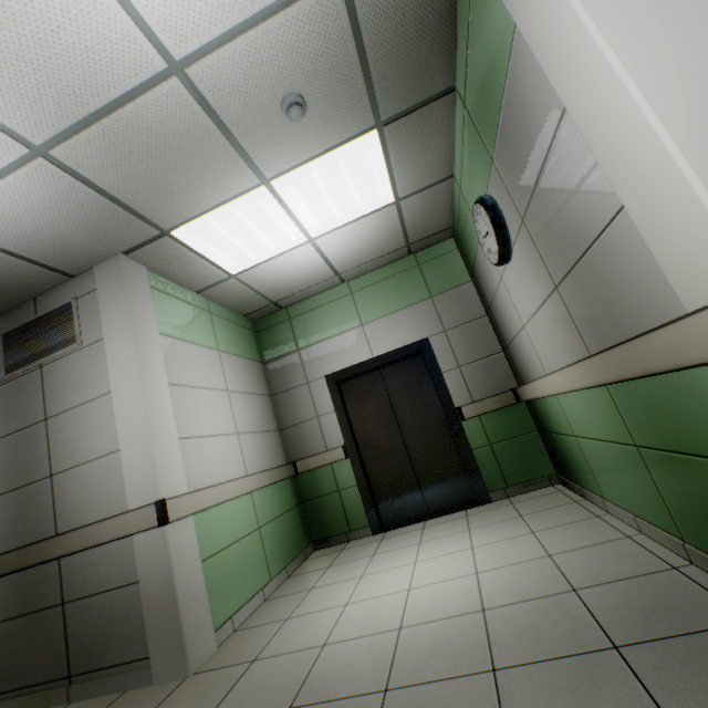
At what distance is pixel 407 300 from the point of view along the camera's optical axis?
4.81m

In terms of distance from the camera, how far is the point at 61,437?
118 inches

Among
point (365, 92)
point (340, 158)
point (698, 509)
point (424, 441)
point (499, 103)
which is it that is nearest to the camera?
point (698, 509)

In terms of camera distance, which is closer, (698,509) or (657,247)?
(657,247)

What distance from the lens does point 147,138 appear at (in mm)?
2264

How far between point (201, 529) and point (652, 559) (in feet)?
10.1

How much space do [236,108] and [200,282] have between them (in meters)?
2.10

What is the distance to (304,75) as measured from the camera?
2.20 m

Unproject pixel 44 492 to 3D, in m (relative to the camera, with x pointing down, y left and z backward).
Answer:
(1.15, 2.57, -2.94)

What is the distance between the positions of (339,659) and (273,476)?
2403mm

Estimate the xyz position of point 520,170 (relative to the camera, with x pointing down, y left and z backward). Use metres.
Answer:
(-1.08, -0.98, -2.09)

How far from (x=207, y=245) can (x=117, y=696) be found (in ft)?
11.6

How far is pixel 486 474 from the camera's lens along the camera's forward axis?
421 centimetres

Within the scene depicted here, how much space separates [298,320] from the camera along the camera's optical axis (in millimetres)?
5184

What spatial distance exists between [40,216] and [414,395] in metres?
4.04

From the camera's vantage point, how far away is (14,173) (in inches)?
87.0

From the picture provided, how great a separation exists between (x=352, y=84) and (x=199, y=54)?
3.08 feet

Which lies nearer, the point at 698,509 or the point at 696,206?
the point at 696,206

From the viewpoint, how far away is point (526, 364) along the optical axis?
3.56 m

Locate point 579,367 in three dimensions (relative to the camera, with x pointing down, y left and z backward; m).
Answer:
(0.09, -1.39, -2.18)

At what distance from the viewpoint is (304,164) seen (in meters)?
2.86

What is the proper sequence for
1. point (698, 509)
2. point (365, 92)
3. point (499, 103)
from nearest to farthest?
point (698, 509) < point (499, 103) < point (365, 92)

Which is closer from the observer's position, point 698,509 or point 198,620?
point 698,509
